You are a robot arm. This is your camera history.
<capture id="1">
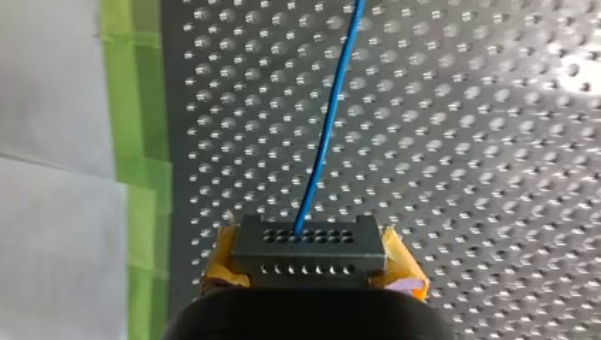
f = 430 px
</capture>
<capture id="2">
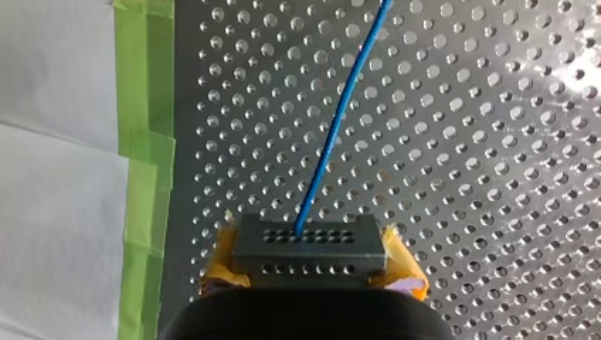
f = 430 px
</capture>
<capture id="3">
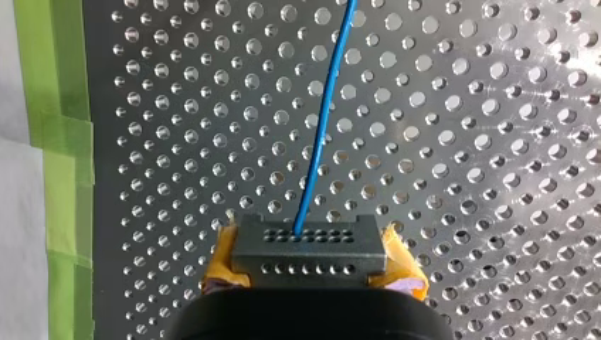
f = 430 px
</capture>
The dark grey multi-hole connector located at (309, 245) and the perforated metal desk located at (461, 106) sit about 0.169 m from each other.
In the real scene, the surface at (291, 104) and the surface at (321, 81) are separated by 0.023 m, point to point.
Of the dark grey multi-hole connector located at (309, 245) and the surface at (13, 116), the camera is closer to the dark grey multi-hole connector located at (309, 245).
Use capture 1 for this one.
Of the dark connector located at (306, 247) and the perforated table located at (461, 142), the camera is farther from the perforated table.
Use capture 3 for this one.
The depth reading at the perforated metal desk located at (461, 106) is 0.245 m.
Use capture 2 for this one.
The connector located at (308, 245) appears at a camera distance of 0.117 m.
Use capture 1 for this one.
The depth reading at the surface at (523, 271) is 0.331 m.
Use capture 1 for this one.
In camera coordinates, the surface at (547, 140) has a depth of 0.300 m.
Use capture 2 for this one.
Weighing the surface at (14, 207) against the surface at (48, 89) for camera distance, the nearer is the surface at (48, 89).
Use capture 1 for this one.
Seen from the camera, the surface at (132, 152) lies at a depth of 0.366 m.
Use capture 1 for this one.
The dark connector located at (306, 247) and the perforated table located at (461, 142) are 0.231 m apart.
